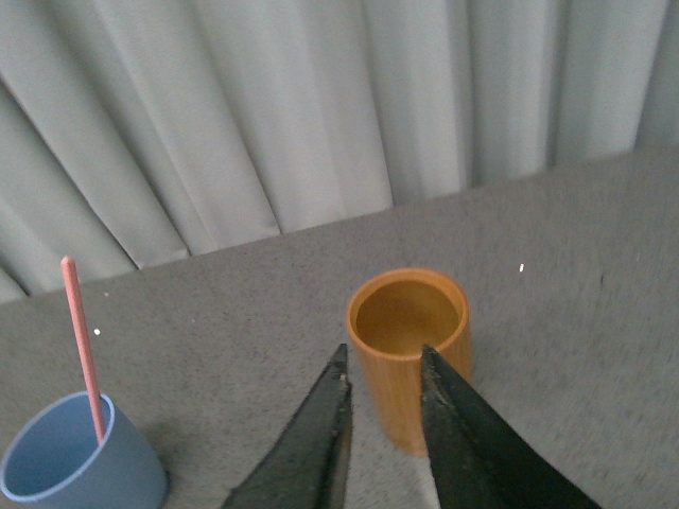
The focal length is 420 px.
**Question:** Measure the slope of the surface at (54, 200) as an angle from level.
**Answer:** Roughly 88°.

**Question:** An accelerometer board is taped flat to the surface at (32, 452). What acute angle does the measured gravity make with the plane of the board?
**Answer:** Roughly 10°.

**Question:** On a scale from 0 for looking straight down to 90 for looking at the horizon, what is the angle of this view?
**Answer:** Roughly 52°.

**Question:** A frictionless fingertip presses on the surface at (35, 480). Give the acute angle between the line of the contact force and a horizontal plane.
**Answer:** Roughly 6°.

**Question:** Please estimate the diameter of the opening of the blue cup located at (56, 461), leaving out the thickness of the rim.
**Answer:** Roughly 2.9 in.

